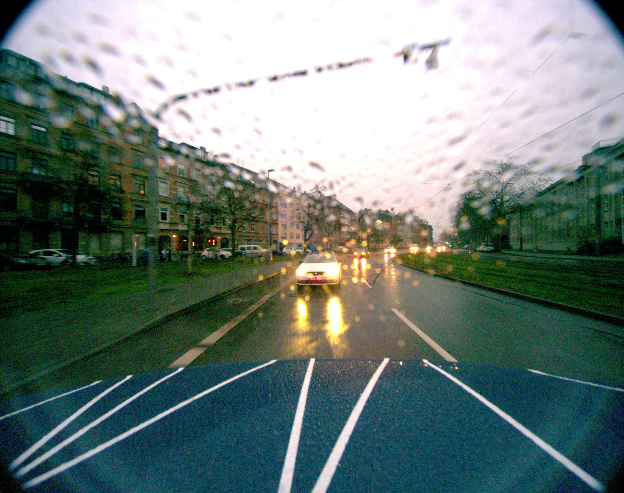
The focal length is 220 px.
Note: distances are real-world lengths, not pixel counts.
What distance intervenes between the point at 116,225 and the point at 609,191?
61.1m

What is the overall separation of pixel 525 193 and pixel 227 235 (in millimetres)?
55705

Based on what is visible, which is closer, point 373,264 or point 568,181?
point 373,264

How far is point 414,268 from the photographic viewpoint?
48.8ft

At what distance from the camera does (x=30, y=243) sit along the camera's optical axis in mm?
21617

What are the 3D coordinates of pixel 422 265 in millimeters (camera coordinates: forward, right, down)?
(16580, 8272, 1236)

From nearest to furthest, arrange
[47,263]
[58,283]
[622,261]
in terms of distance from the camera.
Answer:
1. [58,283]
2. [47,263]
3. [622,261]

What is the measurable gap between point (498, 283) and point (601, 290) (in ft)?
8.45

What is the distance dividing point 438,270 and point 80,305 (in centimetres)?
1595

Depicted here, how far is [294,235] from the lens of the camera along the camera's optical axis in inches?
2331

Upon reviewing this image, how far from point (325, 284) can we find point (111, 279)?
11112 millimetres

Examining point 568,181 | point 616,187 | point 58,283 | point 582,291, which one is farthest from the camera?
point 568,181

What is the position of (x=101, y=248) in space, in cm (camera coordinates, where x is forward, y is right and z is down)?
(2610, -2518, -9)

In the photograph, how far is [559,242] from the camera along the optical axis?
3911 centimetres

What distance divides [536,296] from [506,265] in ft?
38.8

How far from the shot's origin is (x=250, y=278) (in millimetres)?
12352

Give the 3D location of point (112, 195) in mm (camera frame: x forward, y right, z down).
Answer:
(26967, -24680, -6616)

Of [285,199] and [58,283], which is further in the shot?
[285,199]

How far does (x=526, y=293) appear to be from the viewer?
6793 mm

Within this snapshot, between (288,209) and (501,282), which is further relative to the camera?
(288,209)

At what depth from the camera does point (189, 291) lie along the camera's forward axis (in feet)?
27.3

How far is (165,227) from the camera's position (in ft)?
105

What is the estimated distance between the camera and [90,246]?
25.4 metres
